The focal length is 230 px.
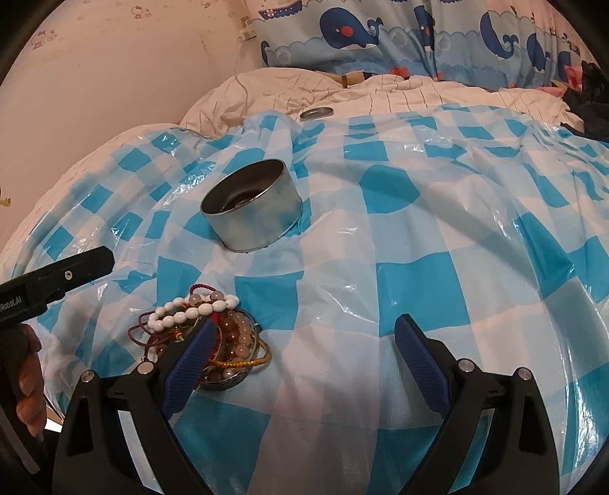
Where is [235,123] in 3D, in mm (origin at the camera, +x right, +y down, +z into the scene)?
(-241, -448, 678)

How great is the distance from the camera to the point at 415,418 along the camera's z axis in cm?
7.7

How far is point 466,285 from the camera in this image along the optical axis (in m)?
0.12

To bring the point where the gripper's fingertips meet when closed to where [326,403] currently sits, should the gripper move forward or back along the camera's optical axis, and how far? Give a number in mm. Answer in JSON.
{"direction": "back", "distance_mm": 36}

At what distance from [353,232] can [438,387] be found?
0.437 feet

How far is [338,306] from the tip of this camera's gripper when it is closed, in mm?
22

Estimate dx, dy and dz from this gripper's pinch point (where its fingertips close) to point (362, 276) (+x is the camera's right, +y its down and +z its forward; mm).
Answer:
(37, -23, 23)

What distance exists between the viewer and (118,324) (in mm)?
153

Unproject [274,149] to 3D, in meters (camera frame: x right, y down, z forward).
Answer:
(-0.047, -0.160, 0.323)

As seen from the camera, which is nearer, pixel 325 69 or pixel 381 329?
pixel 381 329

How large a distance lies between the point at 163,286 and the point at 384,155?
28.5 cm

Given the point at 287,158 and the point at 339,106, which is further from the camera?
the point at 339,106

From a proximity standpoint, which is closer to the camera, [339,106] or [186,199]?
[186,199]

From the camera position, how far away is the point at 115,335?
0.14 meters

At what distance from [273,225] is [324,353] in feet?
0.42

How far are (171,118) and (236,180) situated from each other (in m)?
0.83

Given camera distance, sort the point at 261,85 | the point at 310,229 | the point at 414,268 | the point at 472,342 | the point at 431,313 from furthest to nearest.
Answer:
the point at 261,85
the point at 310,229
the point at 414,268
the point at 431,313
the point at 472,342

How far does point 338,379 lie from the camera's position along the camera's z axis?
102 millimetres

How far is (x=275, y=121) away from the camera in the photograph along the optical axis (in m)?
0.36

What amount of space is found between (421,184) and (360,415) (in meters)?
0.16

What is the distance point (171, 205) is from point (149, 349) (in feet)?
0.79

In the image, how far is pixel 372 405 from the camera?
88 mm

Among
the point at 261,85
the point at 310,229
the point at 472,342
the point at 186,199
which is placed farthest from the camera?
the point at 261,85

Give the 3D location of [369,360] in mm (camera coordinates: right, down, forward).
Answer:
(32, 53, 108)

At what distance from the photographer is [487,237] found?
12.0 centimetres

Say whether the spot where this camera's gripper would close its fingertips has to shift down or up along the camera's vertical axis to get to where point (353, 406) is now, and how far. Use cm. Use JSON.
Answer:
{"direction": "down", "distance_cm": 3.2}

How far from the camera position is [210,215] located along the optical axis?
0.20 meters
